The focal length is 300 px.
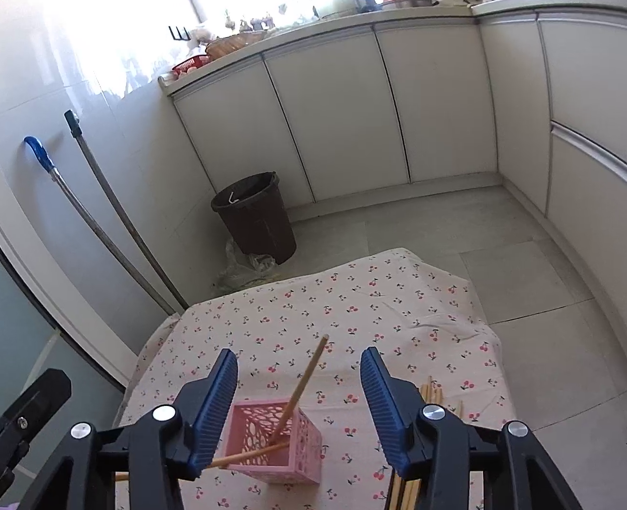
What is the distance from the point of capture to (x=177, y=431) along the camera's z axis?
0.214 feet

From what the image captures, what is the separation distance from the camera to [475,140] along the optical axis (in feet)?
3.233

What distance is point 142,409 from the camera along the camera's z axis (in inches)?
15.96

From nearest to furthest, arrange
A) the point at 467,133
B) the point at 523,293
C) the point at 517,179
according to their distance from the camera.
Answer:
the point at 523,293 < the point at 517,179 < the point at 467,133

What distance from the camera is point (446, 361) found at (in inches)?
13.51

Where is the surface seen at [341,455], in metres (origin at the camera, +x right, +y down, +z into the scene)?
(0.035, 0.229, 0.284)

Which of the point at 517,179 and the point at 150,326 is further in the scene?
the point at 517,179

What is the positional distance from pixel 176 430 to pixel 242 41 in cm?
125.2

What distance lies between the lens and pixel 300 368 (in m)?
0.395

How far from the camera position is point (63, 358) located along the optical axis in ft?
1.165

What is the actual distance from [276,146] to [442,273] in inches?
32.66

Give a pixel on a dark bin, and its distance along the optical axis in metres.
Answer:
[257,215], 0.965 metres

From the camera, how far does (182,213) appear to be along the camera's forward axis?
974mm

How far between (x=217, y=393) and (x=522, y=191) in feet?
3.803

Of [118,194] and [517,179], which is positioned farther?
[517,179]

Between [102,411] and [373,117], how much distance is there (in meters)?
1.172

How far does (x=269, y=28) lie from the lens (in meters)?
1.224

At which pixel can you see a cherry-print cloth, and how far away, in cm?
(353, 311), 45.4 cm

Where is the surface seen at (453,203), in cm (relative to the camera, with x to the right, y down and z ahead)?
(56.5, -21.5, 109.7)
